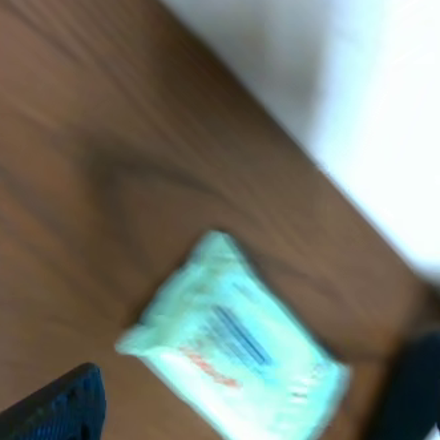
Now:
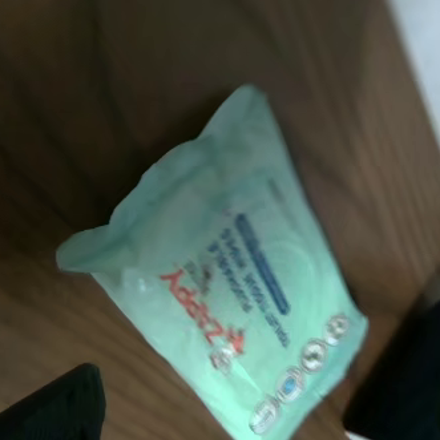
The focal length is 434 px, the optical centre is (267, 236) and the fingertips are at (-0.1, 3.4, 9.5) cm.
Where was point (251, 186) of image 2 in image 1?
[225, 288]
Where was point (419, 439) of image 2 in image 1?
out of view
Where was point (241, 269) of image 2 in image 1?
[224, 339]
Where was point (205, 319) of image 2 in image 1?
[211, 374]
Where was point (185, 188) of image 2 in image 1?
[183, 295]
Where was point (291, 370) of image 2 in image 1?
[282, 405]
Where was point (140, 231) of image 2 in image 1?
[161, 324]
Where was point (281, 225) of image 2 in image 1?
[251, 308]
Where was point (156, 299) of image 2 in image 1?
[177, 364]
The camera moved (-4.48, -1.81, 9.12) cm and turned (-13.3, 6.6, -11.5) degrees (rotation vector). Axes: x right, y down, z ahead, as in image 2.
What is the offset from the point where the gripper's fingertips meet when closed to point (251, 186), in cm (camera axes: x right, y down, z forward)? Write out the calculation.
Same point in image 1: (225, 288)
Lens distortion: small
Corrected for the turn = (225, 288) rotated by (13.3, -6.6, 11.5) degrees = (174, 173)
Disparity in x = 174 - 251 = -77 px
Pixels from centre = 174 - 267 = -93 px
Depth = (focal length * move right - pixels from centre * move ahead) / disparity = (434 * (-4.48) - (-93) * 9.12) / (-77) = (-1944.32 - (-848.16)) / (-77) = -1096.16 / (-77) = 14.2 cm
Right of the camera = (x - centre x) * depth / focal length = (251 - 267) * 14.2 / 434 = -0.5 cm
Down from the camera = (y - centre y) * depth / focal length = (186 - 236) * 14.2 / 434 = -1.6 cm
Offset = (right, down, depth) - fingertips = (-0.5, -1.6, 14.2) - (-0.1, 3.4, 9.5) = (-0.4, -5.0, 4.7) cm
Between the fingers? no
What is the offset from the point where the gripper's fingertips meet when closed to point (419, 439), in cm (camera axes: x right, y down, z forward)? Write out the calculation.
Same point in image 1: out of view, so can't triangulate
Estimated depth ≈ 21.3 cm
Right of the camera = (x - centre x) * depth / focal length = (419 - 267) * 21.3 / 434 = 7.5 cm
Down from the camera = (y - centre y) * depth / focal length = (439 - 236) * 21.3 / 434 = 10.0 cm
Offset = (right, down, depth) - fingertips = (7.5, 10.0, 21.3) - (-0.1, 3.4, 9.5) = (7.6, 6.6, 11.8) cm
Between the fingers? no
